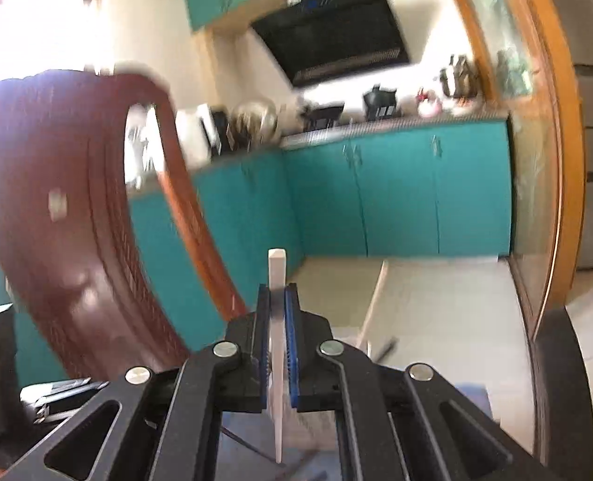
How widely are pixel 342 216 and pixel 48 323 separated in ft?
4.964

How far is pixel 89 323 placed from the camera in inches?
10.58

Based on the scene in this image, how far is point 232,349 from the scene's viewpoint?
0.083m

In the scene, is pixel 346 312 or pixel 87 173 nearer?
pixel 87 173

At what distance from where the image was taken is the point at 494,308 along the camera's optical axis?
1018 millimetres

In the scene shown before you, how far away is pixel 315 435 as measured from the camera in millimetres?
327

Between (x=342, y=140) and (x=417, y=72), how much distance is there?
75.6 centimetres

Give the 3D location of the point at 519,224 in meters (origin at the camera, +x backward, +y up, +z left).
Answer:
(-1.079, 0.054, -1.073)

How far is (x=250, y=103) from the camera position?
1.610 m

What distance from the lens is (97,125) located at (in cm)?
28.8

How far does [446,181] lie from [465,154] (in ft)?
0.569

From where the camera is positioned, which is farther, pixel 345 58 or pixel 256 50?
pixel 256 50

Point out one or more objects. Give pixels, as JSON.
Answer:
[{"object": "white chopstick", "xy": [276, 268]}]

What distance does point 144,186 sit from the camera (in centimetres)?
86.9

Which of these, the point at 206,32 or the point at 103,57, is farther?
the point at 206,32

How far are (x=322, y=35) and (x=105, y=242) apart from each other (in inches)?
68.67

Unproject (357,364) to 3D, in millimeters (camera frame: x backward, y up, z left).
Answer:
(-77, -36, -18)

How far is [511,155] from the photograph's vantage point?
1077 millimetres
